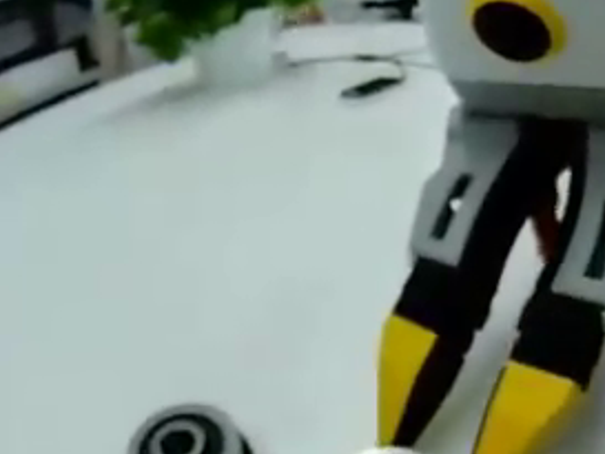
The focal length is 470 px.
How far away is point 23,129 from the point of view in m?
0.88

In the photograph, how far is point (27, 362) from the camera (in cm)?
21.8

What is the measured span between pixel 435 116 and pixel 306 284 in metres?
0.32

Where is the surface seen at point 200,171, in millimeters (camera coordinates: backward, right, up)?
(-421, -93, 51)

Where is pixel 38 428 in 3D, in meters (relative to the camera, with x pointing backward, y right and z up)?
(-0.176, -0.124, -0.085)

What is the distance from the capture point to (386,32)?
1.31 m

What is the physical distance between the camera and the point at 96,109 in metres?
0.85

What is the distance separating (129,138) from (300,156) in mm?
284

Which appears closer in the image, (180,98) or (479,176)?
(479,176)

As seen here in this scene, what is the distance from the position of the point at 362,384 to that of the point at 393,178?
0.665 ft

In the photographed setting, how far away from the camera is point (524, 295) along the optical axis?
0.689ft

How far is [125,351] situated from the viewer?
216mm

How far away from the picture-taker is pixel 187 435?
144mm

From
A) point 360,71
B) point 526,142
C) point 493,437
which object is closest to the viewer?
point 493,437

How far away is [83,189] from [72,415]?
307mm

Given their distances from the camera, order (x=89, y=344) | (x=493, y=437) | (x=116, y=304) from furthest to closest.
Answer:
(x=116, y=304) → (x=89, y=344) → (x=493, y=437)

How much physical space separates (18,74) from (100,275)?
240.4 cm

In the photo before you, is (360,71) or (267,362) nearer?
(267,362)

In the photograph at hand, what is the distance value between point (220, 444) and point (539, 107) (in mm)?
151

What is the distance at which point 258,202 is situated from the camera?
0.34 meters

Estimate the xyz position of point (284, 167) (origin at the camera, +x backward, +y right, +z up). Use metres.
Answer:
(-0.398, -0.016, 0.051)

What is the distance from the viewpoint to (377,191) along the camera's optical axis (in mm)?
331

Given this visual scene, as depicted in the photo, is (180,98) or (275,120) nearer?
(275,120)
